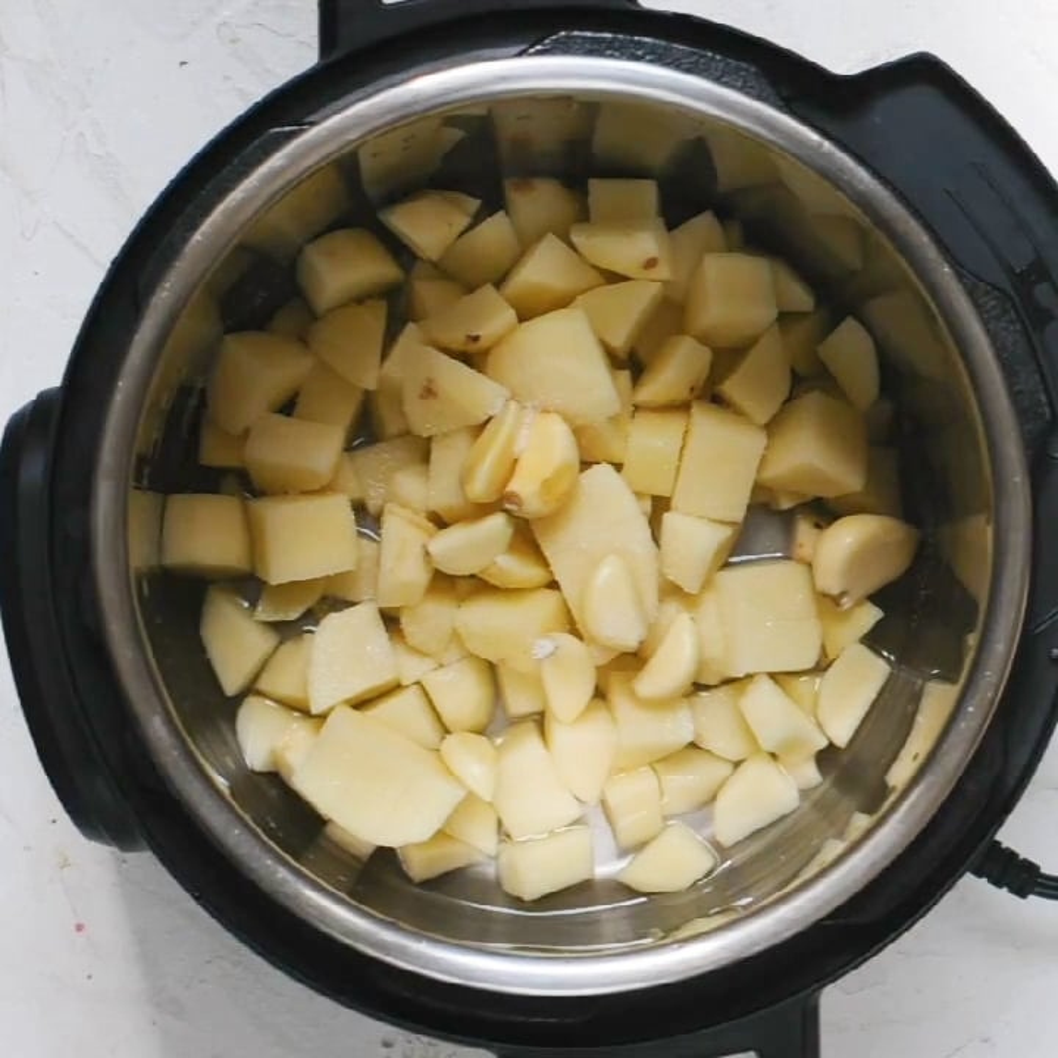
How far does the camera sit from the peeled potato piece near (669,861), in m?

The depth is 0.676 meters.

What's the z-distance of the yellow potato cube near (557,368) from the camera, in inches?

Its depth is about 26.1 inches.

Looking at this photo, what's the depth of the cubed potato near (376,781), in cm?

Close to 65.6 centimeters.

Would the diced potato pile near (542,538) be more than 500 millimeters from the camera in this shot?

yes

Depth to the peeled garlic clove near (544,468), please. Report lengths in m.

Maybe 0.658 meters.

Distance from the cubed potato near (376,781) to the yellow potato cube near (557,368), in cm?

Straight line: 12.6 centimeters.

